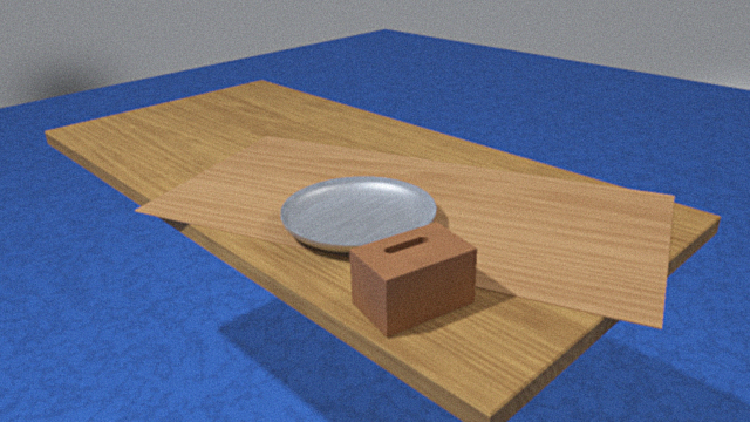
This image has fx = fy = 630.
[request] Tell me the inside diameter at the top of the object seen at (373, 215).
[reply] 200mm
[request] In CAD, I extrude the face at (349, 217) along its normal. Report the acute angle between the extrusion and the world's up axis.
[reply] 0 degrees
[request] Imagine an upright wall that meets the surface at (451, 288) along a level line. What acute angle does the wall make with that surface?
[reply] 0 degrees
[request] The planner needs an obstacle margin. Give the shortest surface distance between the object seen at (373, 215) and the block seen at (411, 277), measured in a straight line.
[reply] 50mm
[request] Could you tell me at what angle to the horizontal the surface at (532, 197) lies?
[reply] 0 degrees
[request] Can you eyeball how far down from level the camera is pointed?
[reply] 26 degrees
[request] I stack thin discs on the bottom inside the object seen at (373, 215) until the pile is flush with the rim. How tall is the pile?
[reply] 20mm
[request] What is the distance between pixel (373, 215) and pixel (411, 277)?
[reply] 247mm
